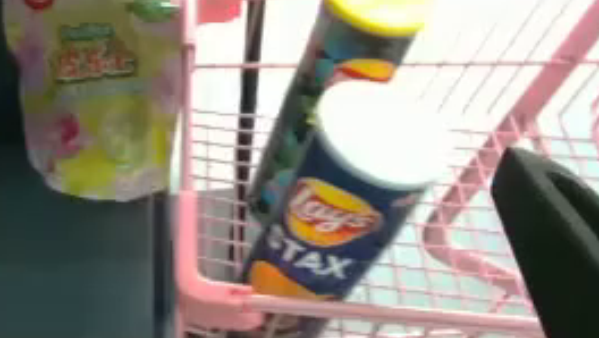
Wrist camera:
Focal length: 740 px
Nearer to camera: the spot at pixel x=32, y=207, or the spot at pixel x=384, y=51?
Answer: spot at pixel x=384, y=51
Nearer to camera: the spot at pixel x=64, y=150, or the spot at pixel x=357, y=114?
Answer: spot at pixel x=357, y=114
Give me the depth of the spot at pixel x=121, y=116. Report lengths in inches. Just the number.
Answer: 26.2
